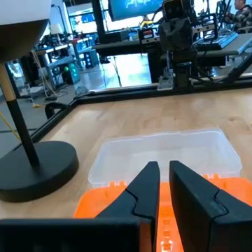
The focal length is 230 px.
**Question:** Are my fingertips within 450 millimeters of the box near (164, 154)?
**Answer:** yes

